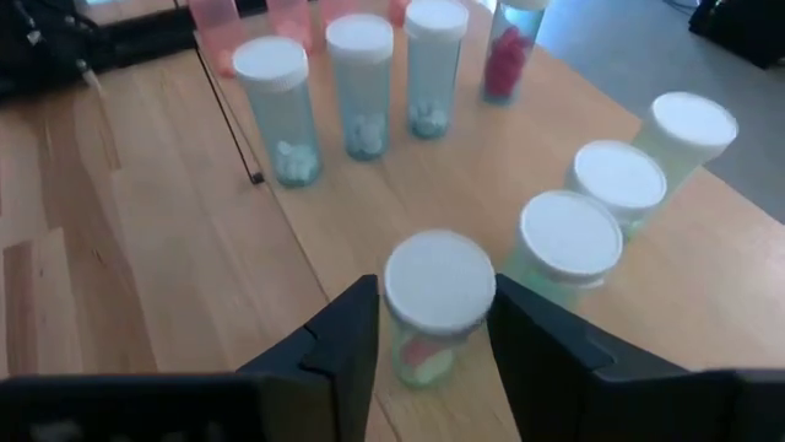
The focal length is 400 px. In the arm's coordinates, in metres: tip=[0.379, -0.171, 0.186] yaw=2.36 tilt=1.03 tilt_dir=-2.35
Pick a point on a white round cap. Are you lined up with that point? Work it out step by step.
White round cap: at (439, 307)
Where the gripper would land if lowered straight down: (439, 288)
Error right in the picture ≈ -0.002 m
Error up in the picture ≈ -0.013 m
Picture right, in the arm's axes = (cos(yaw), sin(yaw)) = (cos(2.36), sin(2.36)) = (-0.710, 0.704)
Picture up, in the arm's axes = (-sin(yaw), cos(yaw)) = (-0.704, -0.710)
Move = error right · picture right + error up · picture up = -0.002 · (-0.710, 0.704) + (-0.013) · (-0.704, -0.710) = (0.011, 0.008) m
Goal = tip + move = (0.379, -0.171) + (0.011, 0.008) = (0.390, -0.163) m
Length of the move = √(0.011² + 0.008²) = 0.014 m
Lined up (within 0.02 m)? 0.014 < 0.02, so yes
